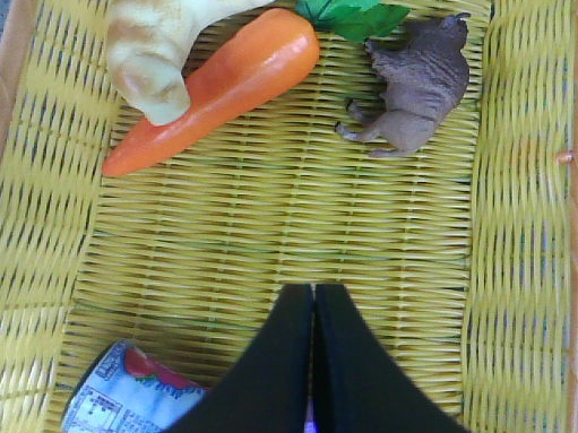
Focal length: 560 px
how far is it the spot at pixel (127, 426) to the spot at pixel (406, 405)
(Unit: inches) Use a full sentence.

A string stretched from the spot at pixel (127, 426) to the spot at pixel (406, 405) would measure 8.7 in.

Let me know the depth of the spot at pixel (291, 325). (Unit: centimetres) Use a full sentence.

The estimated depth of the spot at pixel (291, 325) from the camera is 9.5 cm.

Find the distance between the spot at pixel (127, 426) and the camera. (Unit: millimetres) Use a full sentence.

The estimated depth of the spot at pixel (127, 426) from the camera is 262 mm.

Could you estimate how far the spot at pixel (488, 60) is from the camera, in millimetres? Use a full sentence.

The camera sees the spot at pixel (488, 60) at a depth of 327 mm.

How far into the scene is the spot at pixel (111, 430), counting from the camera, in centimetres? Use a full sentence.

In this image, the depth of the spot at pixel (111, 430) is roughly 26.2 cm.

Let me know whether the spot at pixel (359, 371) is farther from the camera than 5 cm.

yes

